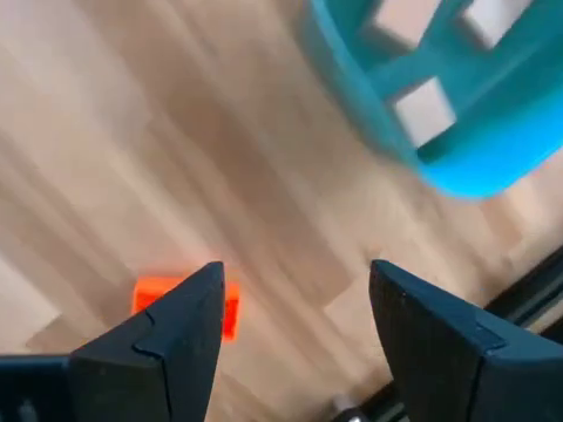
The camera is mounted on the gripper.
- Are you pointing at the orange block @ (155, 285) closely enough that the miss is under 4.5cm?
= no
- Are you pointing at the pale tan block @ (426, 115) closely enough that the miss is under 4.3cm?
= no
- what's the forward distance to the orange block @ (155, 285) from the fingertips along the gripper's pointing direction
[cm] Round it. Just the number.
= 11
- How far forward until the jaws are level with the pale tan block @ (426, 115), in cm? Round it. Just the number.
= 14
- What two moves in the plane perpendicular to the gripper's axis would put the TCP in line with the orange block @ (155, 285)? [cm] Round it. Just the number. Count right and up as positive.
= (-8, -7)
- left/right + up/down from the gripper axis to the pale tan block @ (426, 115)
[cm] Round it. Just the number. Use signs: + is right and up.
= (9, 3)
